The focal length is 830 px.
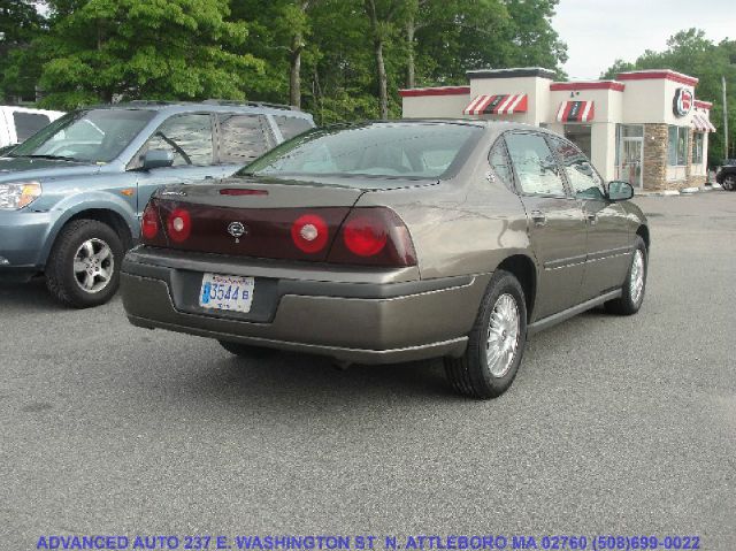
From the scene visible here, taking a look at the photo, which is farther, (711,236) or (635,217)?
(711,236)

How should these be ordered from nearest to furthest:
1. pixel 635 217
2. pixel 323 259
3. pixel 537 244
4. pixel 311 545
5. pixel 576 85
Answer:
pixel 311 545 < pixel 323 259 < pixel 537 244 < pixel 635 217 < pixel 576 85

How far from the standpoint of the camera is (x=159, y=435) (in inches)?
154

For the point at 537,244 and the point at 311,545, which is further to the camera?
the point at 537,244

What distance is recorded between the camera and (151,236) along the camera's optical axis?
4.57m

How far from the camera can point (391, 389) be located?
4.70 metres

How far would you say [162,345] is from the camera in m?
5.71

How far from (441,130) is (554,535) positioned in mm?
2698

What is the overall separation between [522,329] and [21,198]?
420 cm

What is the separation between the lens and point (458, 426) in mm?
4090

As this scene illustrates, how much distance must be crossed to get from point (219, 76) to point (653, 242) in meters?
12.1

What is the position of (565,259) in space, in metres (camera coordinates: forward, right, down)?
(5.23, 1.24, -0.10)

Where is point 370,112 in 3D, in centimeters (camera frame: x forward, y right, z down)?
(4281, 15, -840)

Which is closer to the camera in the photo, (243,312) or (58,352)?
(243,312)

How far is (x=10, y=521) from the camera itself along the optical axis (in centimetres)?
298

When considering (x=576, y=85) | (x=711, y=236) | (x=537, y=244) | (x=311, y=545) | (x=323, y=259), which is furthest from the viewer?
(x=576, y=85)

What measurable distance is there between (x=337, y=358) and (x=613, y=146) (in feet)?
111

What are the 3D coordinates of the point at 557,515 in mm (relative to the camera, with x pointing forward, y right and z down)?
(3061, 696, 884)

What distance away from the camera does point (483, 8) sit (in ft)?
131

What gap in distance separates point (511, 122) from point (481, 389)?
1.80 m

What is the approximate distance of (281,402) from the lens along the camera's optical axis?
445 cm

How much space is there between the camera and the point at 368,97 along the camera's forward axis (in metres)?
42.9

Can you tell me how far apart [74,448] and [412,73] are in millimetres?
42096
